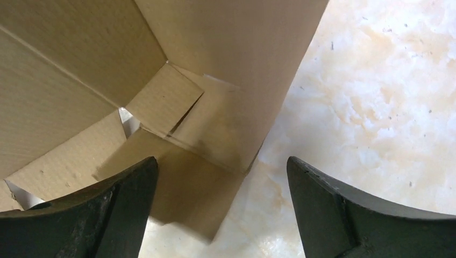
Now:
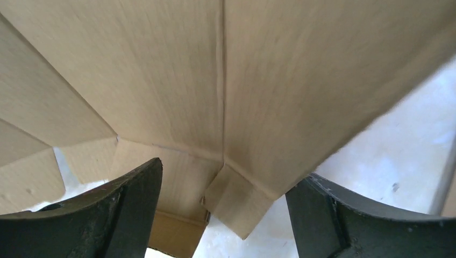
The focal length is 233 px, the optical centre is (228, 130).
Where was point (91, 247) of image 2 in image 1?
on the gripper
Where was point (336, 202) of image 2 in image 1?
on the gripper
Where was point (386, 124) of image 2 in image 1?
[441, 186]
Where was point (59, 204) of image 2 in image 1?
on the gripper
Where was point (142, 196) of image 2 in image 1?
on the gripper
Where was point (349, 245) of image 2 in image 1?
on the gripper
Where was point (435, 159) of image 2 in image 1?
out of view
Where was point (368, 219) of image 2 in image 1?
on the gripper
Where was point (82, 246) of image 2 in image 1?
on the gripper
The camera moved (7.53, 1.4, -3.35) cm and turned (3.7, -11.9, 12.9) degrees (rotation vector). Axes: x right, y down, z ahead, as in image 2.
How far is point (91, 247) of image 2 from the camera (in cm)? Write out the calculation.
In image 1: it moves with the camera, so can't triangulate
Estimated depth ≈ 7.0 cm
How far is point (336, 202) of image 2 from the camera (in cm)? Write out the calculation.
In image 1: it moves with the camera, so can't triangulate
Estimated depth ≈ 8.1 cm
